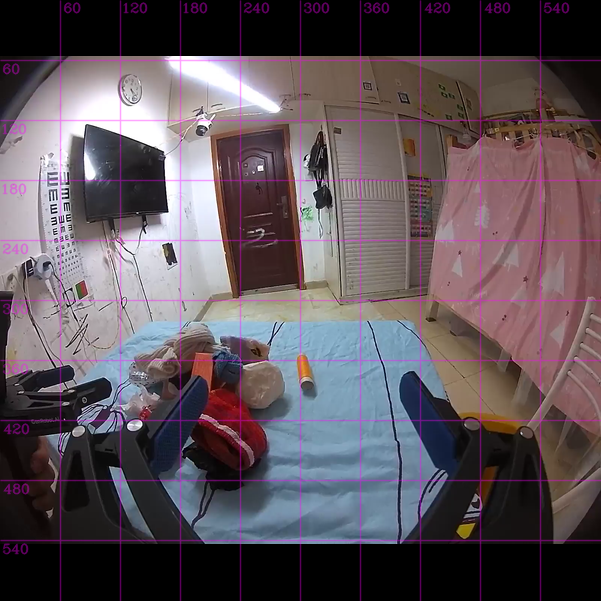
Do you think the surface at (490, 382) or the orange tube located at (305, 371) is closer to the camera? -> the orange tube located at (305, 371)
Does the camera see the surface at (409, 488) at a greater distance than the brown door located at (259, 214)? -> no
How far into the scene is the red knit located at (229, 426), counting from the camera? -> about 6.4 in
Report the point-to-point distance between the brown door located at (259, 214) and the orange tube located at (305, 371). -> about 99.1 in
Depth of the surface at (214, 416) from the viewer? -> about 6.4 in
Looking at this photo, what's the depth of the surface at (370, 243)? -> about 81.3 in
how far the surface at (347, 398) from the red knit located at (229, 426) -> about 5.4 in
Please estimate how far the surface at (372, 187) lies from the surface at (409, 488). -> about 87.3 in
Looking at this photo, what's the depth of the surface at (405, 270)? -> about 87.3 in
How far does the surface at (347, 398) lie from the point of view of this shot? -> about 9.6 in
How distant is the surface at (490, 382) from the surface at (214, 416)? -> about 61.4 in
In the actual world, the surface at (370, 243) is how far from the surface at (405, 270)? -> about 20.1 in
